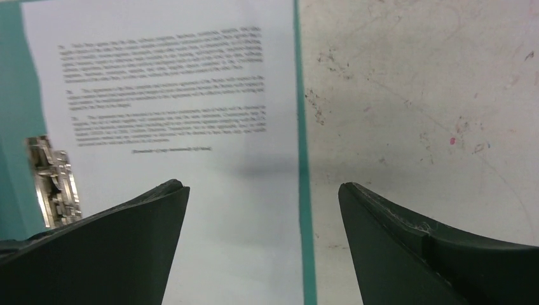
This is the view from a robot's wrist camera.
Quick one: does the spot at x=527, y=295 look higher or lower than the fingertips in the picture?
lower
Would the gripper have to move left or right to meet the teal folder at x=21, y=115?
left
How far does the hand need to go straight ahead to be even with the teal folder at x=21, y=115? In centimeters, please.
approximately 9.1 centimeters
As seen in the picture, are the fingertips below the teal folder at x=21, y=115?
yes
